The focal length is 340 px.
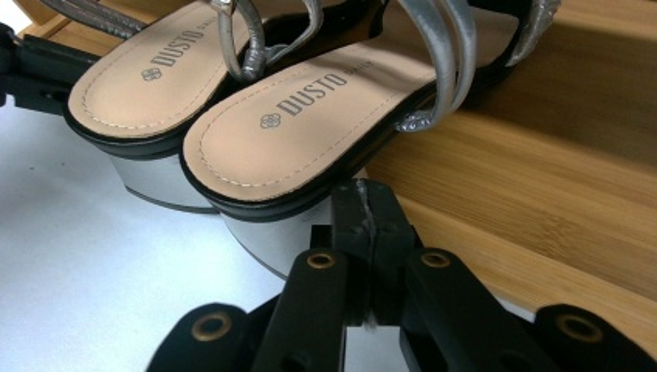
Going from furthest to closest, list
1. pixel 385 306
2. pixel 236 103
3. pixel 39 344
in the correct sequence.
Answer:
1. pixel 39 344
2. pixel 236 103
3. pixel 385 306

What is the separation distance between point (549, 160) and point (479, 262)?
6.3 centimetres

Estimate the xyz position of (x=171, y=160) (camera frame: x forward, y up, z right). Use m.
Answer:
(0.120, 0.010, -0.056)

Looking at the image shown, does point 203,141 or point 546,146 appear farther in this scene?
point 546,146

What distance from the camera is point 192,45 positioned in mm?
139

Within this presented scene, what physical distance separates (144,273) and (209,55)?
103mm

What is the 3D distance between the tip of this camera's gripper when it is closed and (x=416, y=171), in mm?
56

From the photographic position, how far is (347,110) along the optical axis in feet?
0.376

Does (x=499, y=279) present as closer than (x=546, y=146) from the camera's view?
Yes

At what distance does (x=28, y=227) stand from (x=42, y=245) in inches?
0.65

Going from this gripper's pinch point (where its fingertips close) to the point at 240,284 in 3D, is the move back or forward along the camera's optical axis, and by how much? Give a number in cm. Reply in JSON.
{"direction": "forward", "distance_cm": 3.4}

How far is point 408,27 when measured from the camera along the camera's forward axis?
146 millimetres

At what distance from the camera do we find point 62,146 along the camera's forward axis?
19.9cm

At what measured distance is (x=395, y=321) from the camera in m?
0.081

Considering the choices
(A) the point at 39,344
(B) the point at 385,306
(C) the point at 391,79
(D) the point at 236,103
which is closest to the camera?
(B) the point at 385,306

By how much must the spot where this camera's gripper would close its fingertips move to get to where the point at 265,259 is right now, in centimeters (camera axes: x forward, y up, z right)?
(1.1, -1.8, -3.2)

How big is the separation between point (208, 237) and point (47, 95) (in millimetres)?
92

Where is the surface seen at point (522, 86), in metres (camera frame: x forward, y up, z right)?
(0.174, 0.053, 0.102)

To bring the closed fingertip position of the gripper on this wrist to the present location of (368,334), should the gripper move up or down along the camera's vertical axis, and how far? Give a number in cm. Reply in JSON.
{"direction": "down", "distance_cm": 4.9}

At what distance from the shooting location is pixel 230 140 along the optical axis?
0.347ft

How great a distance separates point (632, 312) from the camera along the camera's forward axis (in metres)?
0.116

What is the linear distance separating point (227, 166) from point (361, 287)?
0.053 meters

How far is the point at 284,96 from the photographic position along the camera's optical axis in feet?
0.358

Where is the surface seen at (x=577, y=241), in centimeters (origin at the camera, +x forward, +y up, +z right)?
(13.3, -2.2, 10.0)

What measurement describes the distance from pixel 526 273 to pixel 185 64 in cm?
15.3

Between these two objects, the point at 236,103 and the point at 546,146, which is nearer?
the point at 236,103

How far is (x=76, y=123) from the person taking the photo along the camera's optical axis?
115 mm
